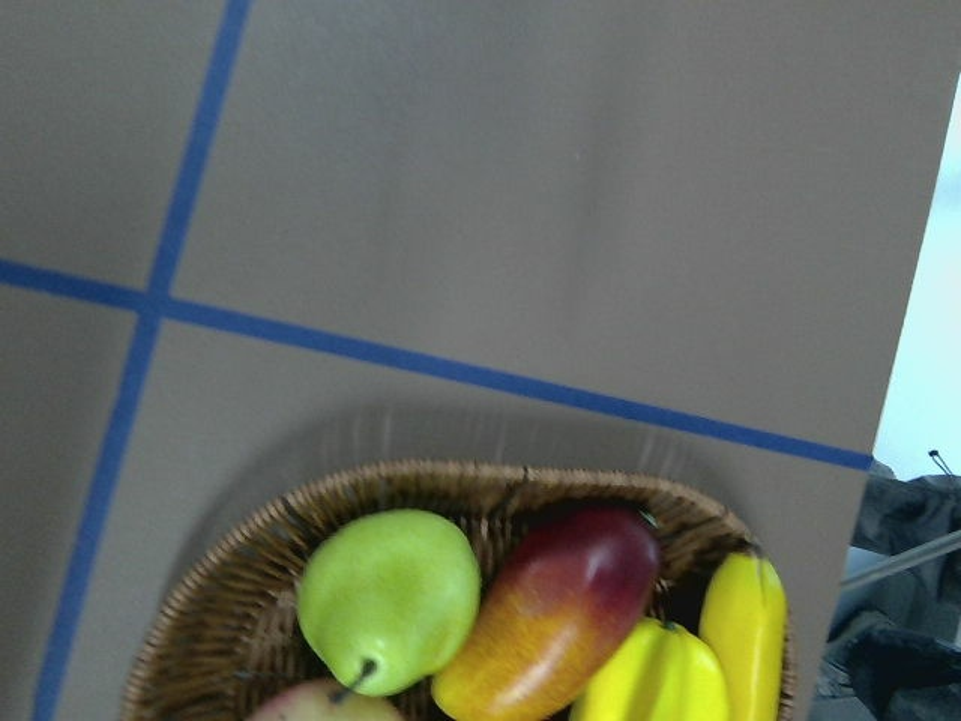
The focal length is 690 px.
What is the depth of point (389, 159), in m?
0.331
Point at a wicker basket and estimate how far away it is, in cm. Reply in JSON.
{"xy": [225, 646], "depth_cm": 30.5}
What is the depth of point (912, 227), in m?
0.414
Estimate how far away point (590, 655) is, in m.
0.297
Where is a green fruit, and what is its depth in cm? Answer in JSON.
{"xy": [388, 597], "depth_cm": 26.8}
